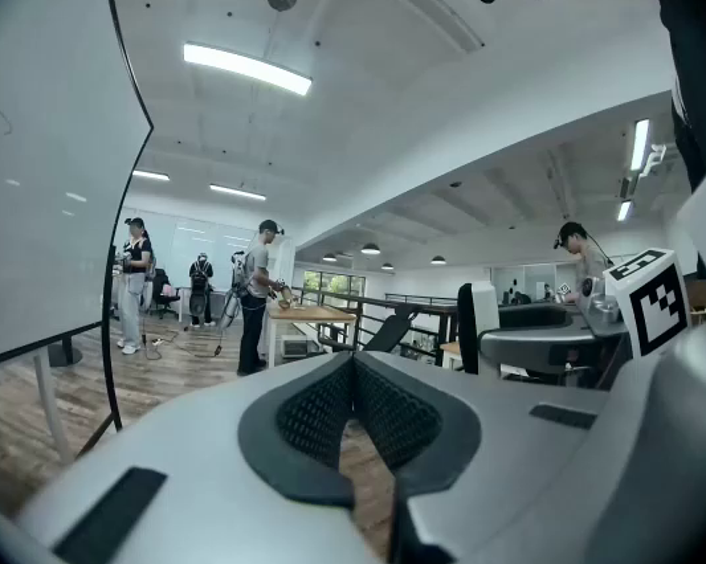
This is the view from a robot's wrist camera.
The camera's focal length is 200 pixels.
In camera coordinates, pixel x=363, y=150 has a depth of 2.83 meters.
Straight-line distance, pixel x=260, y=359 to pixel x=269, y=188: 4.25 meters.
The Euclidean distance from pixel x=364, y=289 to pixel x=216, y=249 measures 4.05 meters.
